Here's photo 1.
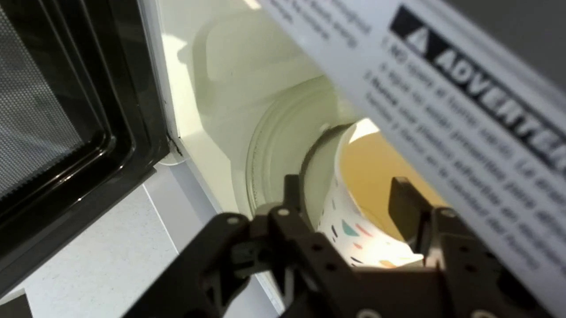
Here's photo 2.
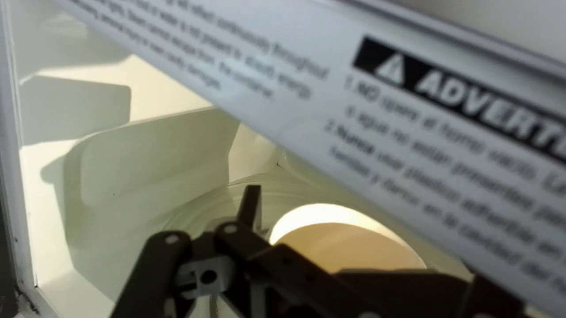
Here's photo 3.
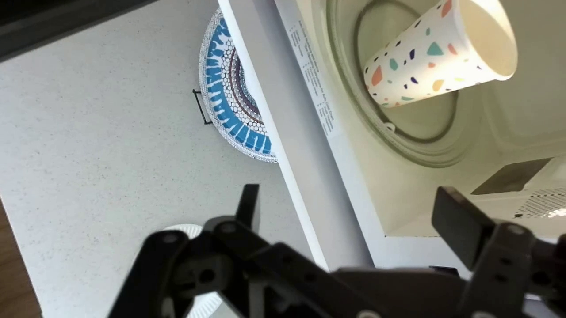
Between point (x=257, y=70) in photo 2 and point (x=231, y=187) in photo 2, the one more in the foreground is point (x=257, y=70) in photo 2.
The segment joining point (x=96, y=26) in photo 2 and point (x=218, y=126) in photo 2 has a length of 8.2 inches.
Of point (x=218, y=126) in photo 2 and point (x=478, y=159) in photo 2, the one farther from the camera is point (x=218, y=126) in photo 2.
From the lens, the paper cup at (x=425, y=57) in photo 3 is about 11.0 inches away.
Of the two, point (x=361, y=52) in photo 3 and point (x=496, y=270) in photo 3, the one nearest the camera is point (x=496, y=270) in photo 3.
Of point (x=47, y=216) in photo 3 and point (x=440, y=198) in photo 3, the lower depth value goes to point (x=440, y=198) in photo 3.
